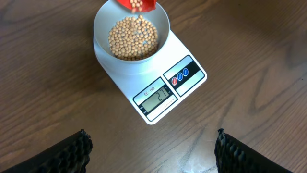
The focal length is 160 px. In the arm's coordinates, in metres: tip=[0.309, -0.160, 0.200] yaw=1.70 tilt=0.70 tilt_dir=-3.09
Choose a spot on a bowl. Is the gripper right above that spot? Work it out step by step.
Bowl: pixel (103, 25)
Spot straight below the gripper: (147, 130)
Error right in the picture ~ -0.078 m
Error up in the picture ~ 0.173 m
Picture right, in the arm's axes = (cos(yaw), sin(yaw)) = (cos(1.70), sin(1.70)) = (-0.129, 0.992)
Picture up, in the arm's axes = (-sin(yaw), cos(yaw)) = (-0.992, -0.129)
Move = error right * picture right + error up * picture up = -0.078 * (-0.129, 0.992) + 0.173 * (-0.992, -0.129) = (-0.162, -0.100) m
Target = tip + move = (0.309, -0.160) + (-0.162, -0.100) = (0.147, -0.260) m
Length of the move = sqrt((-0.162)**2 + (-0.100)**2) = 0.190 m
Lined up (within 0.02 m)? 0.190 >= 0.02, so no
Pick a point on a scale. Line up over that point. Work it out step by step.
Scale: pixel (180, 56)
Spot straight below the gripper: (147, 130)
Error right in the picture ~ 0.062 m
Error up in the picture ~ 0.141 m
Picture right, in the arm's axes = (cos(yaw), sin(yaw)) = (cos(1.70), sin(1.70)) = (-0.129, 0.992)
Picture up, in the arm's axes = (-sin(yaw), cos(yaw)) = (-0.992, -0.129)
Move = error right * picture right + error up * picture up = 0.062 * (-0.129, 0.992) + 0.141 * (-0.992, -0.129) = (-0.148, 0.043) m
Target = tip + move = (0.309, -0.160) + (-0.148, 0.043) = (0.161, -0.117) m
Length of the move = sqrt((-0.148)**2 + 0.043**2) = 0.154 m
Already lined up (within 0.02 m)? 0.154 >= 0.02, so no
